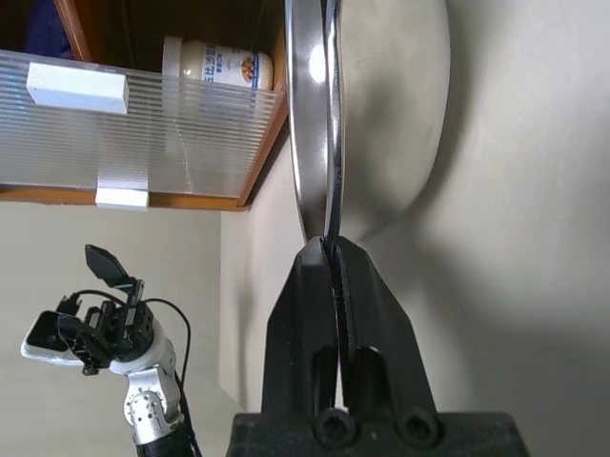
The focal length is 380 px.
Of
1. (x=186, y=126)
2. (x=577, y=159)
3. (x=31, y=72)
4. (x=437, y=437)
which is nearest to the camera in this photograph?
(x=437, y=437)

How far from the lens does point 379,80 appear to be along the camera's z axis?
0.132 m

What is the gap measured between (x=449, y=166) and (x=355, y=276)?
10.1 cm

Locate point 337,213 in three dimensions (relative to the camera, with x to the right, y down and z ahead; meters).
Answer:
(0.009, -0.004, 0.092)

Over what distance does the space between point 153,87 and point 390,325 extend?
0.286 meters

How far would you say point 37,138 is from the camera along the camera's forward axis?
0.332 metres

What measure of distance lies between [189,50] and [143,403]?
1.238ft

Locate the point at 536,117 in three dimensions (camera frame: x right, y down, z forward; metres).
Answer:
(0.080, -0.038, 0.126)

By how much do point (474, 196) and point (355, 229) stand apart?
0.053 metres

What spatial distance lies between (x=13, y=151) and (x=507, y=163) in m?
0.413

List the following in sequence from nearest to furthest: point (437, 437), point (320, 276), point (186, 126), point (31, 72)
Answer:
point (437, 437) → point (320, 276) → point (31, 72) → point (186, 126)

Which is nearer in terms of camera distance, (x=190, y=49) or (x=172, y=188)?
(x=190, y=49)

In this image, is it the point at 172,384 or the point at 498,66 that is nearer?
the point at 498,66

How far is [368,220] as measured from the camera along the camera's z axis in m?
0.136

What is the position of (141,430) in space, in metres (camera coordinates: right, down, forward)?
(-0.180, 0.230, 0.423)

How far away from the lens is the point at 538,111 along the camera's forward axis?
0.409ft

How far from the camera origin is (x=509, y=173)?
134 mm

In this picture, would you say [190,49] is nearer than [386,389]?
No

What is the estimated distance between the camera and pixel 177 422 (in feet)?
1.450

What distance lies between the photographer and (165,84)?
293 mm

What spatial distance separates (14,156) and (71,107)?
0.137 metres

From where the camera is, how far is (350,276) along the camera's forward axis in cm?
8.2

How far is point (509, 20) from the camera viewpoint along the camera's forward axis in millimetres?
135
